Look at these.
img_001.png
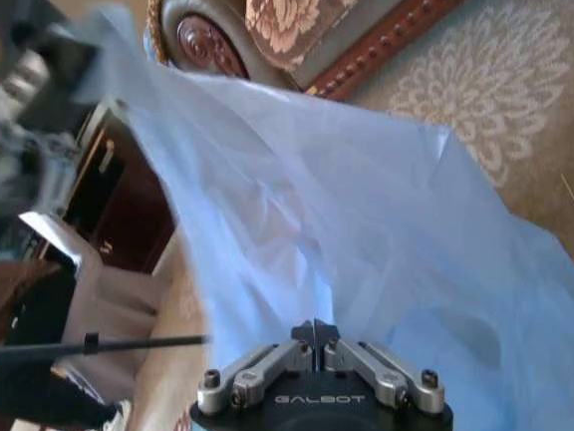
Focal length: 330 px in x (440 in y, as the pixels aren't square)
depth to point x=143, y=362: 1.71 metres.
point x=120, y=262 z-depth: 2.19 metres.
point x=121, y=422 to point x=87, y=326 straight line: 0.39 metres.
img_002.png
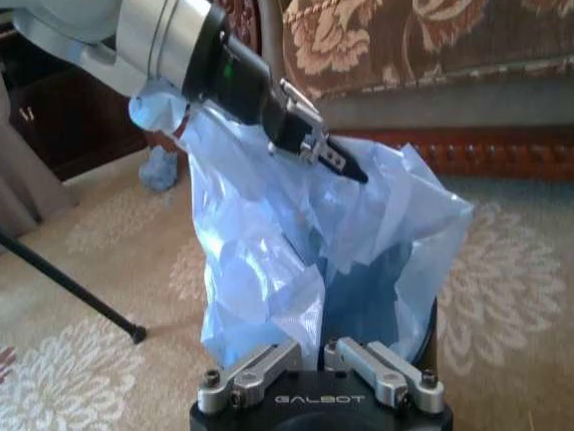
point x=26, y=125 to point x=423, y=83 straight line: 2.10 metres.
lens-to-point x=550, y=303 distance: 0.54 metres.
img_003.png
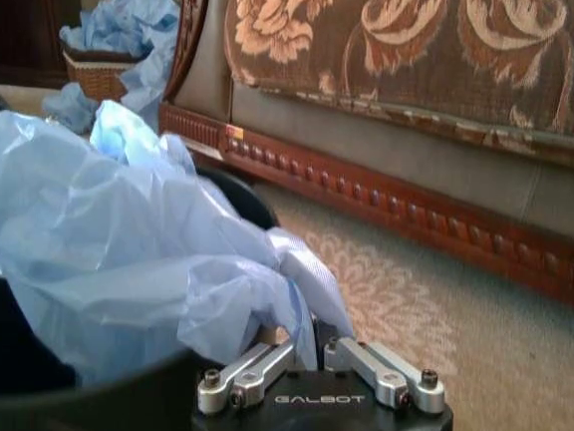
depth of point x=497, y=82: 0.46 metres.
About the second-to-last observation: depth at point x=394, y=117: 0.78 metres.
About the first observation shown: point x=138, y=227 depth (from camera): 2.26 metres.
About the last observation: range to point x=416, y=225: 0.64 metres.
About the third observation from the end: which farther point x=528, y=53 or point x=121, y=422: Point x=121, y=422.
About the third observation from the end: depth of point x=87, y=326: 1.61 metres.
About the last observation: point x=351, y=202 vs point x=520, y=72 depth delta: 0.25 metres.
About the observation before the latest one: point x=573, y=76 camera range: 0.57 metres.
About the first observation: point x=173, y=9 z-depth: 0.96 metres.
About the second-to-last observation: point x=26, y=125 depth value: 1.82 metres.
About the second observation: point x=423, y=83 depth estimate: 0.64 metres.
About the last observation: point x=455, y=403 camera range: 0.45 metres.
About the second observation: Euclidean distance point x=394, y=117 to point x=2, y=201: 1.61 metres.
